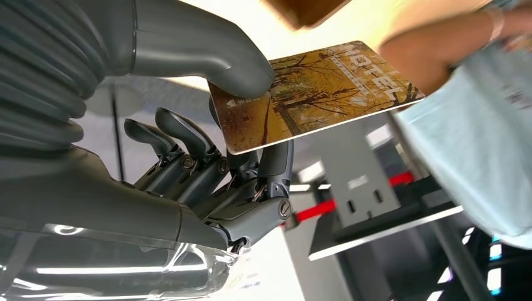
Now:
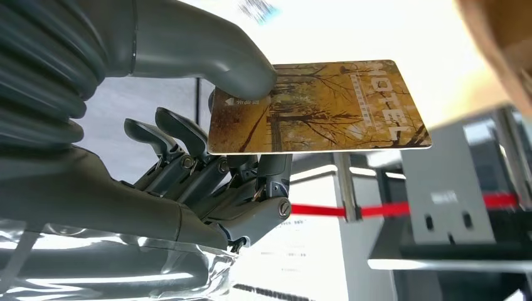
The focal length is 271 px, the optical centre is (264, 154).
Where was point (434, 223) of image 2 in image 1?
[355, 206]
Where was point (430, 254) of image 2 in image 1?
[358, 233]
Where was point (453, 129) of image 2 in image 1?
[352, 125]
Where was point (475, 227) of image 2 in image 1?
[384, 199]
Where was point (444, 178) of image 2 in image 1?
[354, 166]
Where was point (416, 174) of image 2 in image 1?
[332, 168]
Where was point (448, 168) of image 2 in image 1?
[355, 157]
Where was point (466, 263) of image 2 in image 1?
[385, 231]
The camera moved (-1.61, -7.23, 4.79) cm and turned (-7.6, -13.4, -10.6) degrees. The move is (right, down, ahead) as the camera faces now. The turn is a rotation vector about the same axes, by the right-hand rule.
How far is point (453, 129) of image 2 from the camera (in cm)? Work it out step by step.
Same point in image 1: (352, 125)
Lens distortion: small
Without the rotation = (352, 125) rotated by (7.6, 13.4, 10.6) degrees = (440, 108)
Parallax in y = 108 - 129 = -21 px
Pixels from centre = 108 - 154 = -46 px
Depth = (focal length * move down - pixels from centre * move ahead) / parallax = (271 * (-7.23) - (-46) * 4.79) / (-21) = (-1959.33 - (-220.34)) / (-21) = -1738.99 / (-21) = 82.8 cm
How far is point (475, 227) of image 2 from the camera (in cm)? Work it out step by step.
Same point in image 1: (384, 199)
Lens distortion: small
Without the rotation = (384, 199) rotated by (7.6, 13.4, 10.6) degrees = (457, 197)
Parallax in y = 197 - 227 = -30 px
Pixels from centre = 197 - 154 = 43 px
Depth = (focal length * move down - pixels from centre * move ahead) / parallax = (271 * (-7.23) - 43 * 4.79) / (-30) = (-1959.33 - 205.97) / (-30) = -2165.3 / (-30) = 72.2 cm
